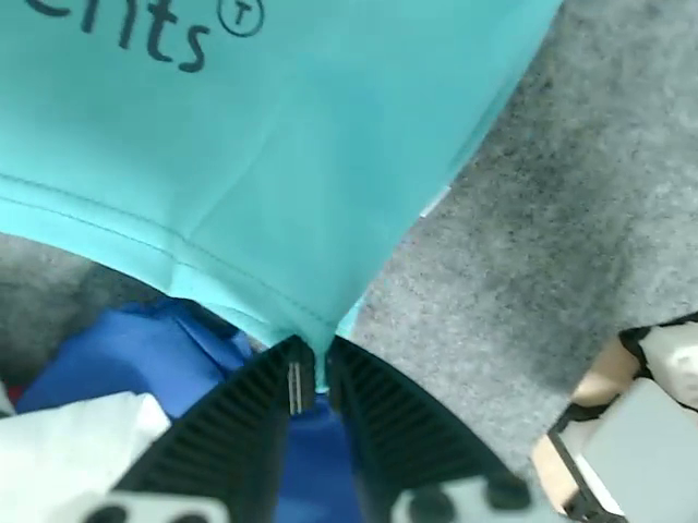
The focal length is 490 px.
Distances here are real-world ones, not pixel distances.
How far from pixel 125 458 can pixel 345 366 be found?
0.200ft

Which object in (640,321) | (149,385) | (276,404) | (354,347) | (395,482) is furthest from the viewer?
(640,321)

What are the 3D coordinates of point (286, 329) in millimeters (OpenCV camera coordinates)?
(-17, 19, 140)

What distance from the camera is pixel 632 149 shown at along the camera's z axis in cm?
16.9

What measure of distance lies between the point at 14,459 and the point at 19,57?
0.319 ft

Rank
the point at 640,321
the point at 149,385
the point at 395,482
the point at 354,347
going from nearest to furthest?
1. the point at 395,482
2. the point at 354,347
3. the point at 149,385
4. the point at 640,321

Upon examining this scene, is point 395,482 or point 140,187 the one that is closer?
point 395,482

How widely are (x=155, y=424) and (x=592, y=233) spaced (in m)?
0.162

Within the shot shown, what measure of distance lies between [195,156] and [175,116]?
0.011 meters

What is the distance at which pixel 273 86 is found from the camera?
12.8 cm

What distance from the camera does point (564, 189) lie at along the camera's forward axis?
0.172 meters

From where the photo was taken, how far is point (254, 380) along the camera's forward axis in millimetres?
111

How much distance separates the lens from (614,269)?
0.191 metres

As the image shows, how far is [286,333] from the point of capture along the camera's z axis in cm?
14.0

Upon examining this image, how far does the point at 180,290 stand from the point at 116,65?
0.060 m

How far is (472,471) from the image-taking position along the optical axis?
83mm

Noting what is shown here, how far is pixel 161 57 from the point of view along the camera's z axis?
0.405 ft

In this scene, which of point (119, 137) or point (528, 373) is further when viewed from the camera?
point (528, 373)

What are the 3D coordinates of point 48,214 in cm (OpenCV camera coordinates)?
(-8.0, -1.3, 13.2)

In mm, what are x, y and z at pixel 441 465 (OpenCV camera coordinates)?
(16, 35, 85)

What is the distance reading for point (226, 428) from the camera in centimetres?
9.5

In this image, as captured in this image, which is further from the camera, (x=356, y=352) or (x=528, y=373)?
(x=528, y=373)

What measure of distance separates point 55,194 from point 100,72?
3.4 centimetres
